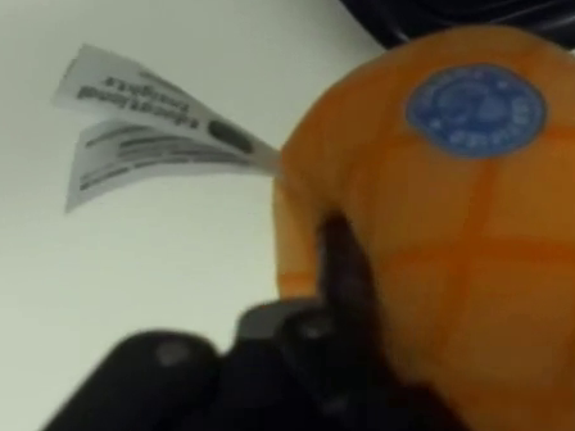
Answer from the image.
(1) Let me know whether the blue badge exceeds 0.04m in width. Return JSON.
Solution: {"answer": false}
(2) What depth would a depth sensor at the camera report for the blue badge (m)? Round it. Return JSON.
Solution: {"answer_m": 0.15}
